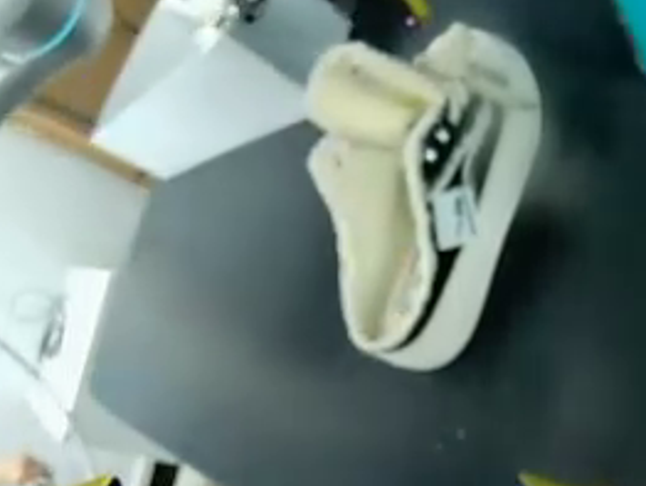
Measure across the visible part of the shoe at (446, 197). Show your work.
Real size: about 13.3 cm
Edge pixels: (321, 197), (519, 197)
Size in the image = 519 - 321 = 198 px
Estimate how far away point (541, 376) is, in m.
0.285
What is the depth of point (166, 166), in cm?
75.4
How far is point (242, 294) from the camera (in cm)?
53.1
